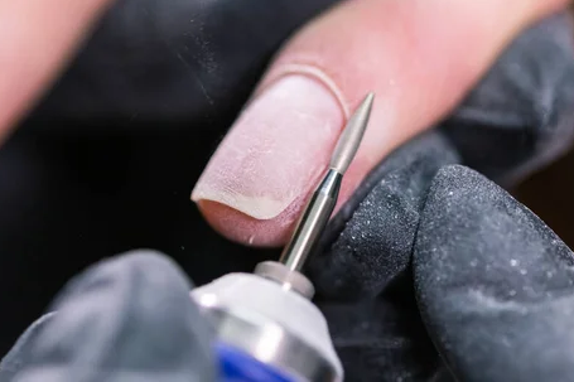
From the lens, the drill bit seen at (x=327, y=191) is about 11.0cm away.
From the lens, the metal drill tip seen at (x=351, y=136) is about 11.8cm away.
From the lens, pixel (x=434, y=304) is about 10.9cm away.
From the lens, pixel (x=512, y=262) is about 10.7cm away.
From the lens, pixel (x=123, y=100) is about 14.6cm away.
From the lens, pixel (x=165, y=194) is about 13.5cm away.
